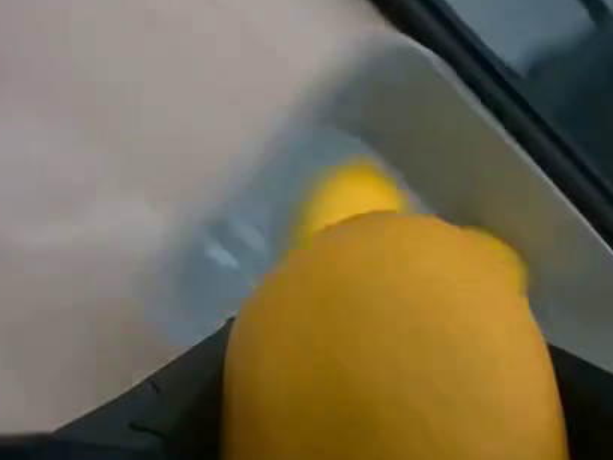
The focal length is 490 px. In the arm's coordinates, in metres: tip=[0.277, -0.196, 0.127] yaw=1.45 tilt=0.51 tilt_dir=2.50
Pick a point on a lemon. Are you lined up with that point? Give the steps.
Lemon: at (392, 367)
Going straight down, the gripper lands at: (387, 340)
Gap right in the picture ≈ -0.016 m
Gap up in the picture ≈ 0.000 m
Picture right, in the arm's axes = (cos(yaw), sin(yaw)) = (cos(1.45), sin(1.45)) = (0.121, 0.993)
Picture up, in the arm's axes = (-sin(yaw), cos(yaw)) = (-0.993, 0.121)
Move = gap right × picture right + gap up × picture up = -0.016 × (0.121, 0.993) + 0.000 × (-0.993, 0.121) = (-0.002, -0.016) m
New position = tip + move = (0.277, -0.196) + (-0.002, -0.016) = (0.275, -0.212) m
Length of the move = √((-0.002)² + (-0.016)²) = 0.016 m
Lined up (within 0.02 m)? 0.016 < 0.02, so yes
